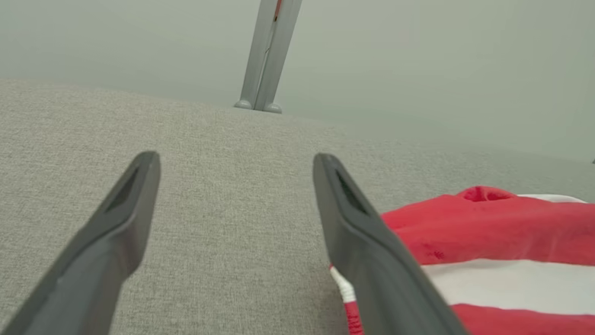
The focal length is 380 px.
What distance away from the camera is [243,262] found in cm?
24.7

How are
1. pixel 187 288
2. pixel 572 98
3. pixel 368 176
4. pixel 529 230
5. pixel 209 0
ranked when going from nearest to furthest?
pixel 187 288 → pixel 529 230 → pixel 368 176 → pixel 209 0 → pixel 572 98

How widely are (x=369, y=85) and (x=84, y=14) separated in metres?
0.591

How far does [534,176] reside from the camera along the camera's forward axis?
0.511 metres

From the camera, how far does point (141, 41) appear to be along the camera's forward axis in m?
0.663

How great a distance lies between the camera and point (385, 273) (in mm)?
75

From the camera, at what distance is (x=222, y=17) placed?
0.679 meters

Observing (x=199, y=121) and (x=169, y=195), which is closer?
(x=169, y=195)

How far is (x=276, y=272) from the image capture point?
250mm

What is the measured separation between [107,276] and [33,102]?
367 mm

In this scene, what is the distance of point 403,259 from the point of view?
7.7cm

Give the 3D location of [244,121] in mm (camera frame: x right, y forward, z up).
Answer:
(-58, 419, 52)

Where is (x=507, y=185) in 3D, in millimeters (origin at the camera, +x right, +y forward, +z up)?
(227, 455, -19)

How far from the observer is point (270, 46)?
28.98 inches

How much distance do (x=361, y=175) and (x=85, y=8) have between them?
57.5 centimetres

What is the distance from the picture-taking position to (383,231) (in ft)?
0.274

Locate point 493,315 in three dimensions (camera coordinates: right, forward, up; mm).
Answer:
(106, 229, -81)

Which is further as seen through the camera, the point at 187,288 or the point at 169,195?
the point at 169,195

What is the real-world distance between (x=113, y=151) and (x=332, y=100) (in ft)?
1.970

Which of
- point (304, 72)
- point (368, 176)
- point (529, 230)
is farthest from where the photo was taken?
point (304, 72)

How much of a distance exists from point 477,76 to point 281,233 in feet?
2.521

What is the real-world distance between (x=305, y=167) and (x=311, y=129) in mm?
96
